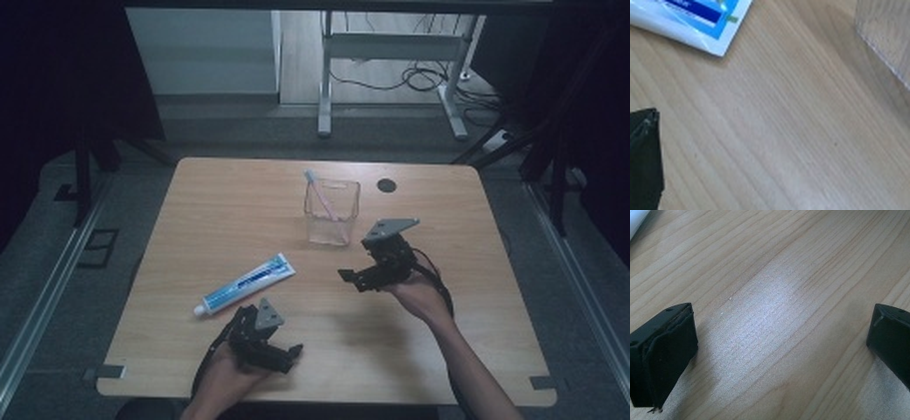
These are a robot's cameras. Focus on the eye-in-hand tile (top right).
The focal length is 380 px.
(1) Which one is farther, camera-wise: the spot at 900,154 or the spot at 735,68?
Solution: The spot at 735,68 is further.
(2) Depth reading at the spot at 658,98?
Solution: It's roughly 227 mm from the lens.
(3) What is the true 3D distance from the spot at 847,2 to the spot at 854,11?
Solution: Roughly 9 mm.
